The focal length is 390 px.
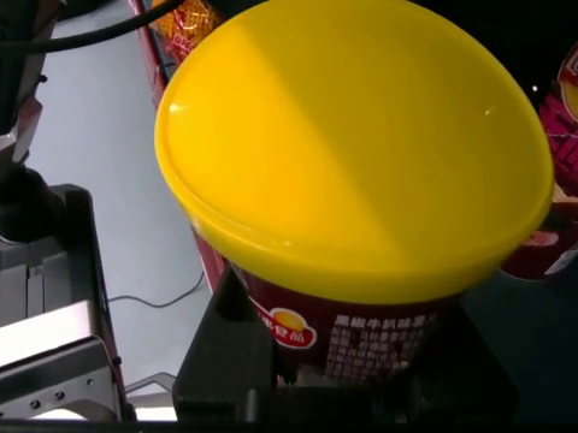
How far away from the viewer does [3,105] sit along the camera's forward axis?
0.368 metres

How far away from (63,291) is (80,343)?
0.077m

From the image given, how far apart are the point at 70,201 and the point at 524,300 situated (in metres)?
0.577

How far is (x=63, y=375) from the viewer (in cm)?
45.9

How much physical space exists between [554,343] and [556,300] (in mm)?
32

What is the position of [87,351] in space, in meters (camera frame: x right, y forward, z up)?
(-0.238, 0.463, -0.160)

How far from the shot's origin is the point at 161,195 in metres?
1.596

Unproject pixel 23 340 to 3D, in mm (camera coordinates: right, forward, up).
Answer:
(-310, 458, -146)

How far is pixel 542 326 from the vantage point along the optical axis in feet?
0.891

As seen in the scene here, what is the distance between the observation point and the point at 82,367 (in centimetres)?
46.5

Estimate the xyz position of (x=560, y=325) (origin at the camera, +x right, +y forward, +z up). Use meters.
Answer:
(0.187, 0.271, -0.075)

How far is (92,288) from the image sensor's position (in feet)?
1.661

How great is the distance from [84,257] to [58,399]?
175 mm

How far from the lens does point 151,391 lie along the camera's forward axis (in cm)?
102.3

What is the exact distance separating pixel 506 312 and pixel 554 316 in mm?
32

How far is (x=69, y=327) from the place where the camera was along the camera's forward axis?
46.8 centimetres

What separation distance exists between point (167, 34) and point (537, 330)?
20.32 inches

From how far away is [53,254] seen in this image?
530 mm
